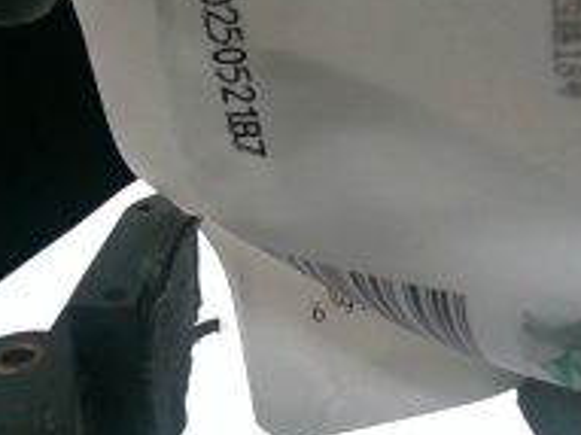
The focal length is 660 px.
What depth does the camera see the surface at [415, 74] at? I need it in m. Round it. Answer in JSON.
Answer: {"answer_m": 0.06}
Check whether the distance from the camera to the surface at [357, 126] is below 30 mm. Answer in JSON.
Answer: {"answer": false}
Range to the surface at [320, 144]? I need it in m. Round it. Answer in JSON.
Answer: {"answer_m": 0.07}
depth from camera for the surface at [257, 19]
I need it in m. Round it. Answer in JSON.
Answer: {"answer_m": 0.07}
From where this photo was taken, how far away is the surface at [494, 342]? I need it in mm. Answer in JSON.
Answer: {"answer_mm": 69}
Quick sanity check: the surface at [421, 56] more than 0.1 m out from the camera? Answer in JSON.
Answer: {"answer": false}
